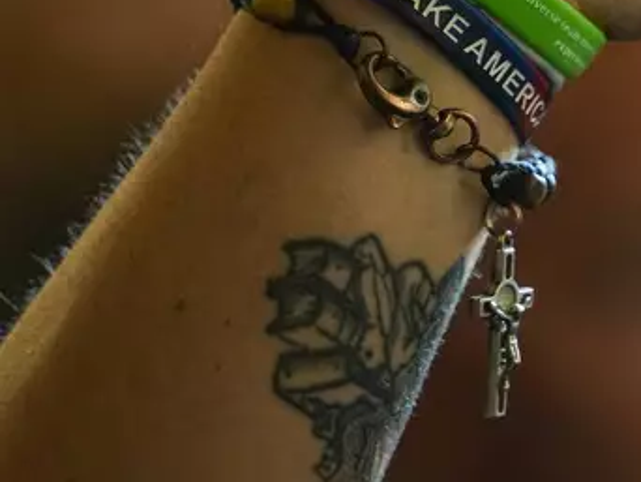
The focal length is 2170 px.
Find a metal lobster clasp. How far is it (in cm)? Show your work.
Location: (392, 89)
Opposite edges: (362, 59), (420, 115)
Span in the image = √((420 − 362)² + (115 − 59)²) = 81 px
Real span ≈ 1.5 cm
Distance from the camera = focal length × real span / span in the image = 2170 × 1.5 / 81 = 40.2 cm
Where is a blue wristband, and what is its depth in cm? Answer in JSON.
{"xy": [417, 8], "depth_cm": 39.2}
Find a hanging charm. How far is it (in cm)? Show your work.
Location: (503, 312)
Opposite edges: (499, 417), (506, 209)
Span in the image = √((506 − 499)² + (417 − 209)²) = 208 px
Real span ≈ 4.0 cm
Distance from the camera = focal length × real span / span in the image = 2170 × 4.0 / 208 = 41.7 cm
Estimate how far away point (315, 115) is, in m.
0.39
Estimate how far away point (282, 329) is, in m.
0.39
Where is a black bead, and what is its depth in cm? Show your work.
Location: (520, 182)
Opposite edges: (482, 180), (555, 184)
Span in the image = √((555 − 482)² + (184 − 180)²) = 73 px
Real span ≈ 1.4 cm
Distance from the camera = focal length × real span / span in the image = 2170 × 1.4 / 73 = 41.6 cm
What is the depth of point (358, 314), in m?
0.40
